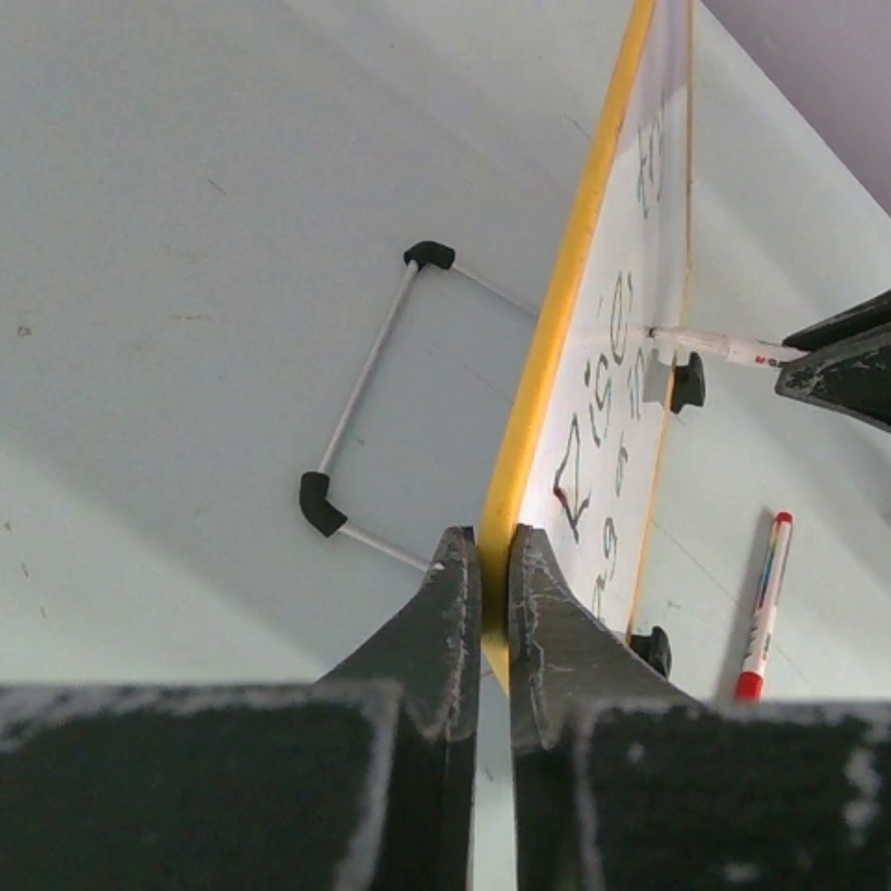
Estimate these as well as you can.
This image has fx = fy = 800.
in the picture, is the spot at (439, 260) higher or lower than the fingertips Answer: Higher
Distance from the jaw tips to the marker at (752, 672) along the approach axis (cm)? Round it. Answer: 8 cm
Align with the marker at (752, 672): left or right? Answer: Right
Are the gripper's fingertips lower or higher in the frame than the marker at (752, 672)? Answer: Higher
